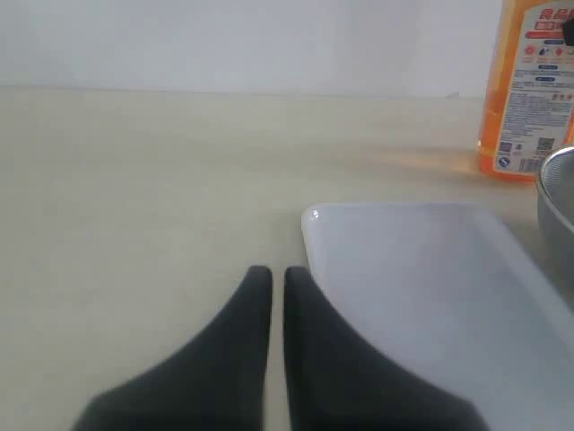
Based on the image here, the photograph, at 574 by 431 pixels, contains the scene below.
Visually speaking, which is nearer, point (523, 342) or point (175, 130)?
point (523, 342)

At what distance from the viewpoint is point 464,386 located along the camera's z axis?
0.299m

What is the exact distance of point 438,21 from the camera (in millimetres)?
677

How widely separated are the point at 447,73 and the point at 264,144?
1.160 feet

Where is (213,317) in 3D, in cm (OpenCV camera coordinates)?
(-5.5, 9.3, 34.0)

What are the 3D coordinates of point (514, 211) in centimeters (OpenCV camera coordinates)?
(24.4, 1.7, 47.5)

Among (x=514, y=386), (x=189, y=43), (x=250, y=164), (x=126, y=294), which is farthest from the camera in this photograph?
(x=189, y=43)

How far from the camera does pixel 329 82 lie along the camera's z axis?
0.725 meters

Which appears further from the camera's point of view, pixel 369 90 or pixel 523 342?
pixel 369 90

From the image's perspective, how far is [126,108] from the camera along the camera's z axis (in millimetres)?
662

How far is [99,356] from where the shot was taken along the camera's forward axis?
1.013ft

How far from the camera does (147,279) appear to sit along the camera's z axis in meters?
0.371

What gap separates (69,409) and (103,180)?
0.892ft

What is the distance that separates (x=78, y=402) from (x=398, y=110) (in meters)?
0.582

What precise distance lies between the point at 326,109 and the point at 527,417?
19.77 inches

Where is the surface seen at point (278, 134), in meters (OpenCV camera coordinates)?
(-0.009, -0.085, 0.611)

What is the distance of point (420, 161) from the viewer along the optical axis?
56.2 cm

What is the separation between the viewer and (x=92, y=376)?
0.296m

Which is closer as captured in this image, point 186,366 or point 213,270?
point 186,366

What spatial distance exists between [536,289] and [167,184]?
37.5 centimetres

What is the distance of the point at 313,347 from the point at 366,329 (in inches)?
10.89

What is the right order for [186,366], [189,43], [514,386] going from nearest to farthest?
1. [186,366]
2. [514,386]
3. [189,43]

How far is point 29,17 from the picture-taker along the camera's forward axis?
640mm
